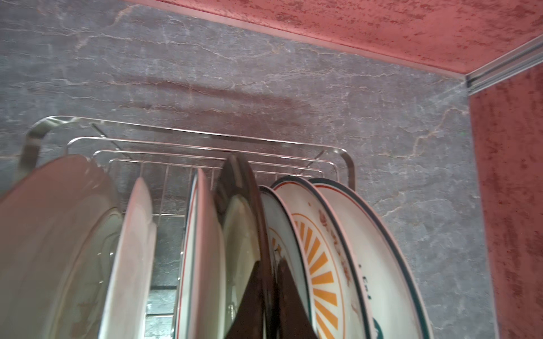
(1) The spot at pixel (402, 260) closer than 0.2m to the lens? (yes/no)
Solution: yes
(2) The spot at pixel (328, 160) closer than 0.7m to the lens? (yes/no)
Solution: yes
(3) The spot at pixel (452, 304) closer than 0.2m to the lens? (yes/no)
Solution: no
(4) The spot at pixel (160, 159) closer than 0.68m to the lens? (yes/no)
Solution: yes
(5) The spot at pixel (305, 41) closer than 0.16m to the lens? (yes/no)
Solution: no
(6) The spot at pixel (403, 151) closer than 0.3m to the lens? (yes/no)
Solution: no
